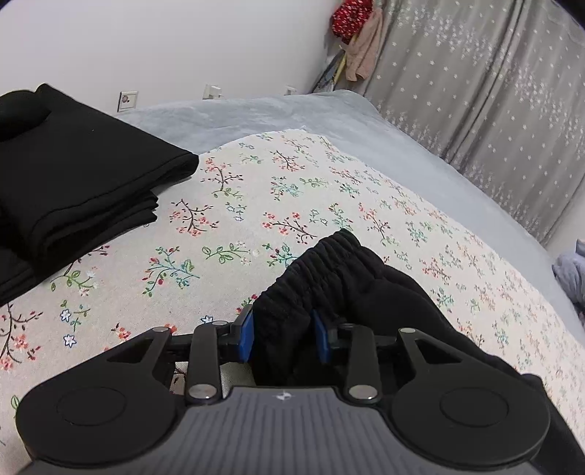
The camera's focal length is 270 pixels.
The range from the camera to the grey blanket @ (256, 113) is 50.9 cm.
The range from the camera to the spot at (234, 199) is 29.0 cm.
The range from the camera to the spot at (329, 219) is 31.9 cm.
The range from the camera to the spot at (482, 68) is 127.3 cm.
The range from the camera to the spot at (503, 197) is 166.5 cm.
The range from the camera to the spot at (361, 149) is 61.0 cm.
